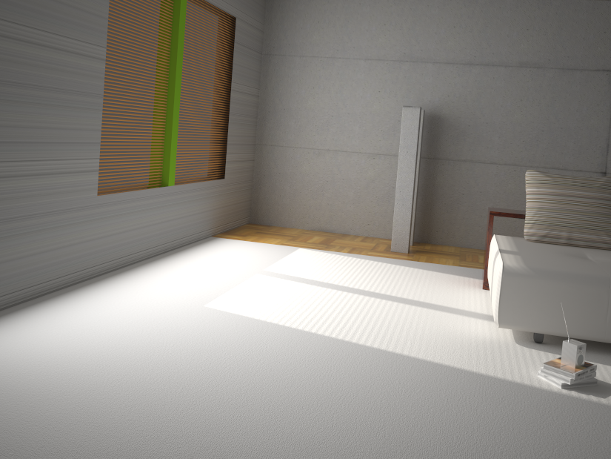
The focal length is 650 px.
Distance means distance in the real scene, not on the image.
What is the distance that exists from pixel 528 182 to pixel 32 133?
4.08 metres

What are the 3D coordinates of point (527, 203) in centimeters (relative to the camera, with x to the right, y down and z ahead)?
(194, -23, 572)

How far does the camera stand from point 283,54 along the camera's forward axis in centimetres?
862

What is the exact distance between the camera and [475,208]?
8.28m

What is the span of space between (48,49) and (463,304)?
145 inches

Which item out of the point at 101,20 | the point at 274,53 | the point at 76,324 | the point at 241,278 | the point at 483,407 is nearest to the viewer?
the point at 483,407

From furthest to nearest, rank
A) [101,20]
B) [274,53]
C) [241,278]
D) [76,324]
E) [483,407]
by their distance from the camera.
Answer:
1. [274,53]
2. [241,278]
3. [101,20]
4. [76,324]
5. [483,407]

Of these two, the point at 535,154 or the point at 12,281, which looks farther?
the point at 535,154

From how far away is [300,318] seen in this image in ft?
15.2

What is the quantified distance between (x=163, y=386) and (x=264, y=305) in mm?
1685

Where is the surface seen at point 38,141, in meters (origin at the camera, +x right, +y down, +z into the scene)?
(-1.81, -0.59, 4.39)

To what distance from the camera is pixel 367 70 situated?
27.5ft

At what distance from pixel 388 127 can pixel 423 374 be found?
514cm

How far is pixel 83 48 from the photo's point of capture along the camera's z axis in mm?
4734

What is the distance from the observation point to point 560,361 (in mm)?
3840

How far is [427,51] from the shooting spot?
817cm

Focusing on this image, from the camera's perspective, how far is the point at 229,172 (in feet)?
26.3

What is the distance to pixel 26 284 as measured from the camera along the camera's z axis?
14.8 feet

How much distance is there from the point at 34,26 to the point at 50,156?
0.89m

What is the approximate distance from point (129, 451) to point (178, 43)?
4.49 meters

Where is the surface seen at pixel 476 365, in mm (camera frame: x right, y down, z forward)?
(1007, 796, 3948)

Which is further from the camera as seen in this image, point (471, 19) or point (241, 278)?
point (471, 19)

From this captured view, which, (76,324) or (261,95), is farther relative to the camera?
(261,95)
